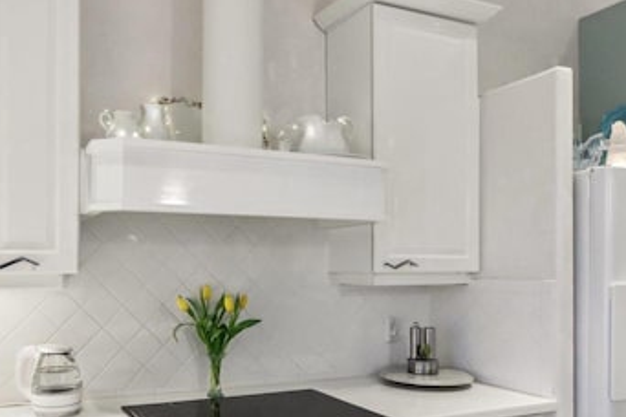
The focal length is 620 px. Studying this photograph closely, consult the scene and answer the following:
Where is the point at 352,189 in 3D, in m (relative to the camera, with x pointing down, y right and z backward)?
(-0.06, 0.13, -2.21)

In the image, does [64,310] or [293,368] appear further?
[293,368]

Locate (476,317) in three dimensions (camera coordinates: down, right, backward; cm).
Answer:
(46, 67, -266)

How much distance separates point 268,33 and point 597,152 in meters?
1.41

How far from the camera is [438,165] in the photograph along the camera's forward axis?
2552mm

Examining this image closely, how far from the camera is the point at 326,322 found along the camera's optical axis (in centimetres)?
261

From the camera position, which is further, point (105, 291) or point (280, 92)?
point (280, 92)

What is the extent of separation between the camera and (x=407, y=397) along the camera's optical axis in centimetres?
233

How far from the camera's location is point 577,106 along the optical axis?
11.9 ft

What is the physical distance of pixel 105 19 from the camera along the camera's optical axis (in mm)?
2251

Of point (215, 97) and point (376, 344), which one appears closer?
point (215, 97)

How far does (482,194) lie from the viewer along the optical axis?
2658 millimetres

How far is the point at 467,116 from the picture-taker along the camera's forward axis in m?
2.63

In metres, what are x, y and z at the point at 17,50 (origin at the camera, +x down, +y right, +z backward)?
(-0.46, -0.85, -1.75)

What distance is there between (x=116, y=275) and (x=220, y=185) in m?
0.56

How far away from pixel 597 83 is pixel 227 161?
7.90ft

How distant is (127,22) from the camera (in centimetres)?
229

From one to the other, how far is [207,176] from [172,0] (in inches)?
33.7

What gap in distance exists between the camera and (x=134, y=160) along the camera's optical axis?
1.80m

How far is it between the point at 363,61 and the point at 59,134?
1.22 meters

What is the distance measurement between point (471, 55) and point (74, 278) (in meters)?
1.79
